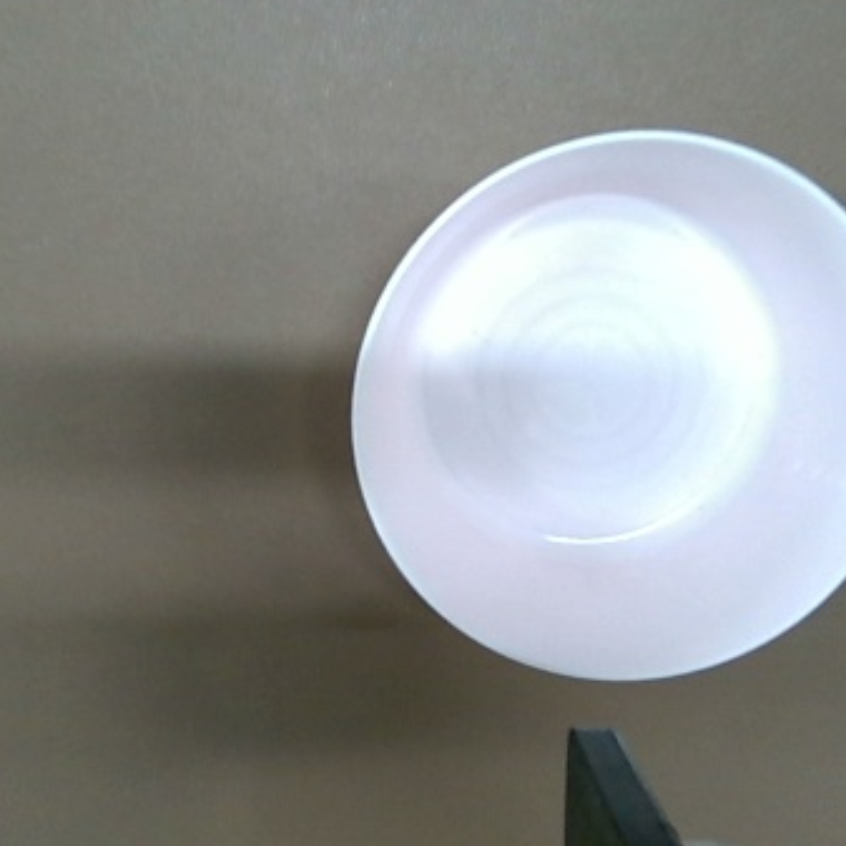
Input: Follow the gripper's pointing line: does it get within 40 millimetres of the pink bowl at <636, 405>? Reply YES or NO.
Output: NO
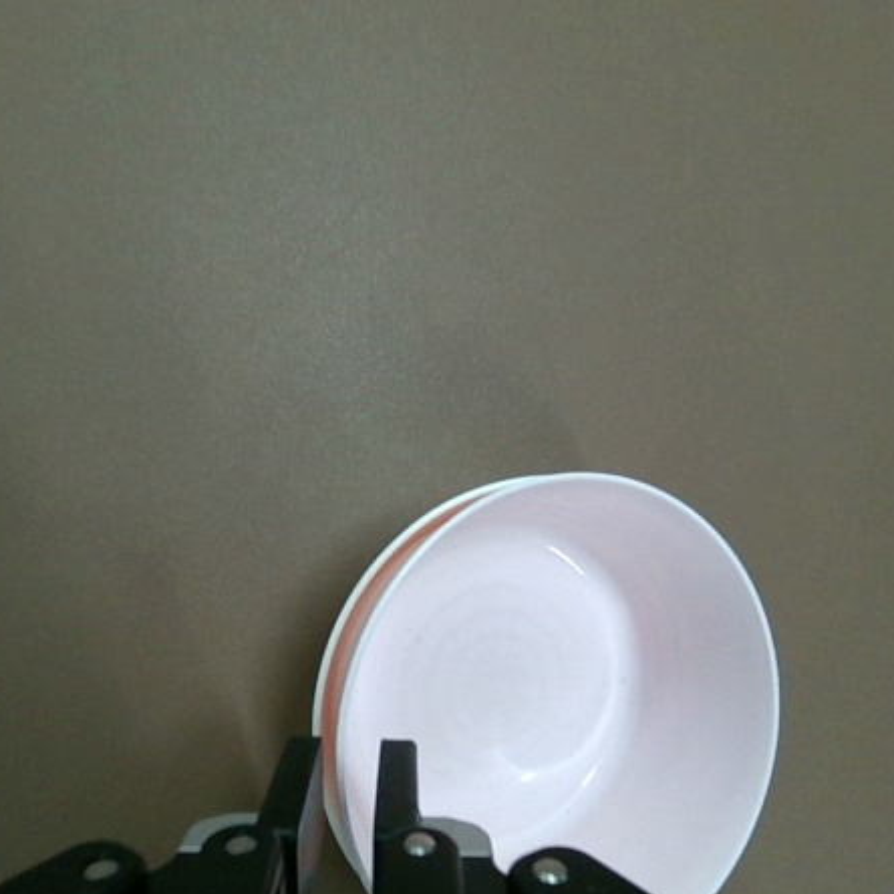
Input: Follow the gripper's pointing line: does it get within 40 millimetres of the pink bowl at <554, 687>? Reply YES or NO.
Output: NO
